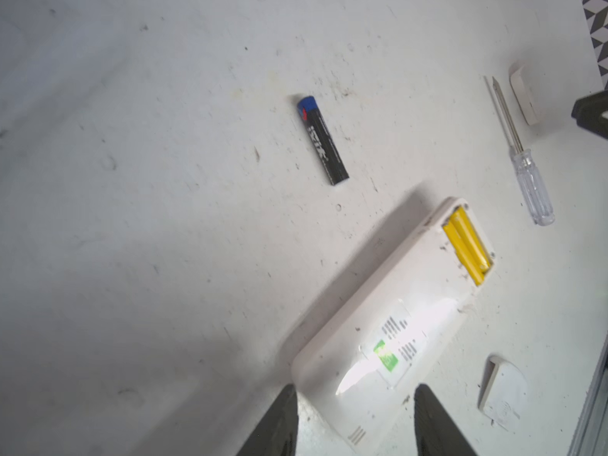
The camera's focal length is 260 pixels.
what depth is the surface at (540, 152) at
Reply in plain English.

The surface at (540, 152) sits about 25.3 cm away.

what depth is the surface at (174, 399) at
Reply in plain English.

The surface at (174, 399) sits about 10.2 cm away.

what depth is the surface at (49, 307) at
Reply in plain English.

The surface at (49, 307) sits about 9.7 cm away.

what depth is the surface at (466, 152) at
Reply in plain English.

The surface at (466, 152) sits about 19.8 cm away.

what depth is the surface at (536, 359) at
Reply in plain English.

The surface at (536, 359) sits about 19.5 cm away.

